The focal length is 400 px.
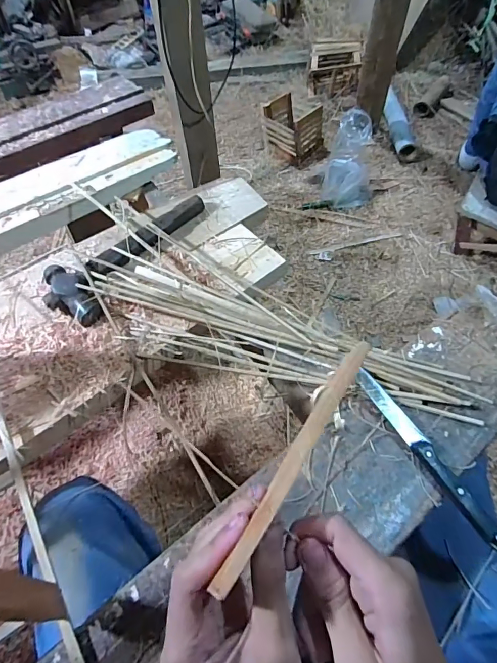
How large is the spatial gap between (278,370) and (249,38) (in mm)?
2414

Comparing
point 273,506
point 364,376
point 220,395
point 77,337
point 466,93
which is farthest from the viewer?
point 466,93

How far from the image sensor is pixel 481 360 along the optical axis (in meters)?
0.49

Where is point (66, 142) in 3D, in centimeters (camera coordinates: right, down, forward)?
(-38.1, -39.7, 79.6)

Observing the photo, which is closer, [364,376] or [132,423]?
[364,376]

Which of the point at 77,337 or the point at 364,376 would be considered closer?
the point at 364,376

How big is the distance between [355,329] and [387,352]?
26.36 inches

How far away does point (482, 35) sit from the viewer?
6.172 ft

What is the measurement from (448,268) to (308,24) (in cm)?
180.4

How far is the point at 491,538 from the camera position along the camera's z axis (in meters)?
0.39

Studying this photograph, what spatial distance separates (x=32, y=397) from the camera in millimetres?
491

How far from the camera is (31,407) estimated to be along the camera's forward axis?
0.48 metres

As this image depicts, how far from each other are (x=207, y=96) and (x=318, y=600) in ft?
3.88

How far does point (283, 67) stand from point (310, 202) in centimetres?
116.1

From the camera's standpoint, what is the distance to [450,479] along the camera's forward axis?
412mm

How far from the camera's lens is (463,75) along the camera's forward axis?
199.6 centimetres

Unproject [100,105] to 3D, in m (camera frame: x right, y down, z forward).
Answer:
(-0.323, -0.494, 0.818)

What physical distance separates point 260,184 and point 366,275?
568 millimetres

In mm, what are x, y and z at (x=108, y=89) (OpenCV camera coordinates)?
(-313, -542, 834)

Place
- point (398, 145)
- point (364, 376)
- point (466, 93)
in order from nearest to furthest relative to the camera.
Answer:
1. point (364, 376)
2. point (398, 145)
3. point (466, 93)

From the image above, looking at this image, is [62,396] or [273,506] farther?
[62,396]

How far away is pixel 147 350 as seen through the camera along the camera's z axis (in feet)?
1.70

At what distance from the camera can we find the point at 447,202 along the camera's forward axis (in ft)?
4.73
